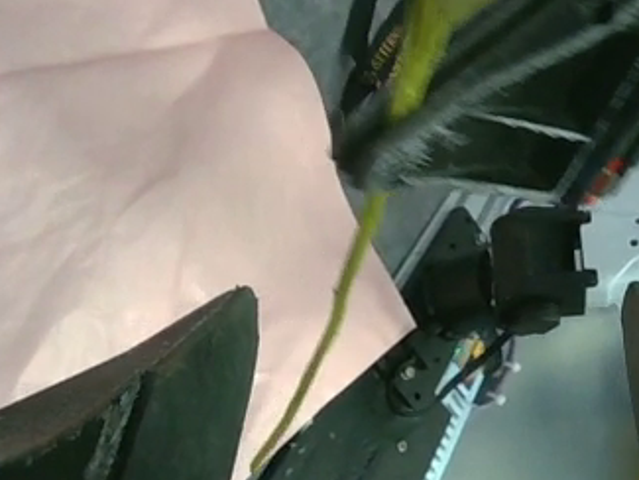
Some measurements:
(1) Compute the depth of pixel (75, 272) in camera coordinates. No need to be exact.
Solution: Pixel (75, 272) sits 44 cm from the camera.
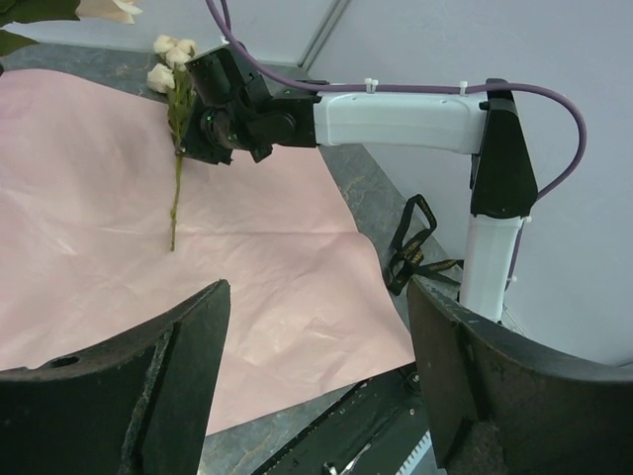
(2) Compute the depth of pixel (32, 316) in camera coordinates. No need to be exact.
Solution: Pixel (32, 316) sits 37 cm from the camera.
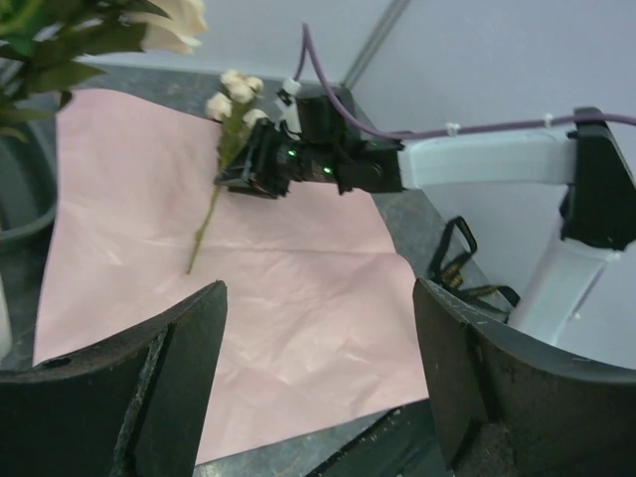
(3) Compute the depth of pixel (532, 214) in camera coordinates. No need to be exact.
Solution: Pixel (532, 214) sits 81 cm from the camera.
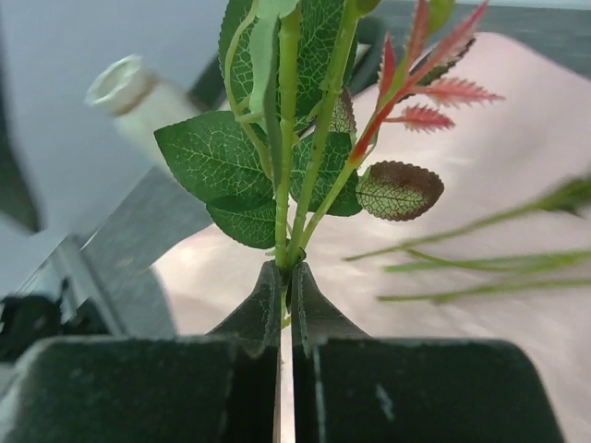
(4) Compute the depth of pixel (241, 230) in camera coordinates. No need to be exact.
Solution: Pixel (241, 230) sits 13 cm from the camera.
